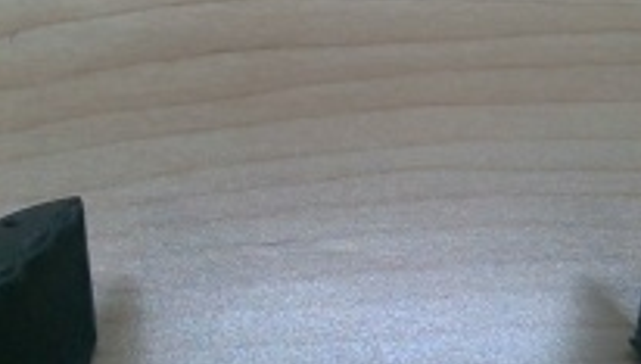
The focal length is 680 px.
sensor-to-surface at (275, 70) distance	13cm.
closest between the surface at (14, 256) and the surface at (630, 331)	The surface at (14, 256).
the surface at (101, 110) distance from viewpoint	12cm.
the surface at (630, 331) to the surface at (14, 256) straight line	9cm.
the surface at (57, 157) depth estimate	12cm.
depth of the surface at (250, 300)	11cm.
